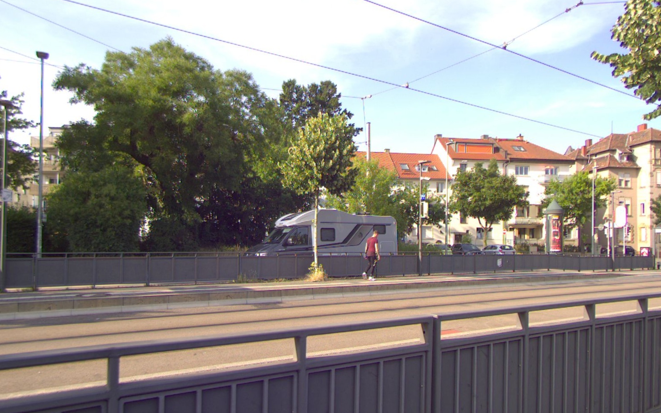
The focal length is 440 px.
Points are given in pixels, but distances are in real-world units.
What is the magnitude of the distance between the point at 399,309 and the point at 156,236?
16.3 m

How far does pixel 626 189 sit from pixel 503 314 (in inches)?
2787

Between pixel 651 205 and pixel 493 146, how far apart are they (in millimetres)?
20490

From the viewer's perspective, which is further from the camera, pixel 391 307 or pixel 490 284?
pixel 490 284

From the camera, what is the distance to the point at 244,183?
3136cm

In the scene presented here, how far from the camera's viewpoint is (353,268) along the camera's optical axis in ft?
54.6

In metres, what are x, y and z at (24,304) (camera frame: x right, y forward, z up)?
(-6.24, 8.43, -1.92)

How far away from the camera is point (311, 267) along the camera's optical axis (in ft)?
49.9

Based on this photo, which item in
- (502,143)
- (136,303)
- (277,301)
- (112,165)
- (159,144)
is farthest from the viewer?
(502,143)

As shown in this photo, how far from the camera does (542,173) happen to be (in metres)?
64.8

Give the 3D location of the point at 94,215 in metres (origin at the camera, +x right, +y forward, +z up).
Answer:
(-10.13, 18.20, -0.38)

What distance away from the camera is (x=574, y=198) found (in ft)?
174

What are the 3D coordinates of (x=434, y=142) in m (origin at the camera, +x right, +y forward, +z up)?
(15.61, 68.48, 9.20)

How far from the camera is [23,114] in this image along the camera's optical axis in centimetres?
3217

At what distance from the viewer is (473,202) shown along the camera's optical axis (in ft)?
173

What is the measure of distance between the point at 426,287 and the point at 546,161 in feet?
195

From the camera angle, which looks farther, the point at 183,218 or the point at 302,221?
the point at 183,218

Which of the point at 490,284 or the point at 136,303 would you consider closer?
the point at 136,303

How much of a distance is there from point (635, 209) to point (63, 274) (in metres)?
76.5

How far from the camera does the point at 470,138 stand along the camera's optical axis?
65583 mm

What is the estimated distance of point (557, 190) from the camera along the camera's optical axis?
55134 millimetres

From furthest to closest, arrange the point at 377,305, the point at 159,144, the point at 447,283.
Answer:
the point at 159,144, the point at 447,283, the point at 377,305

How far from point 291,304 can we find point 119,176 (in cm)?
1347
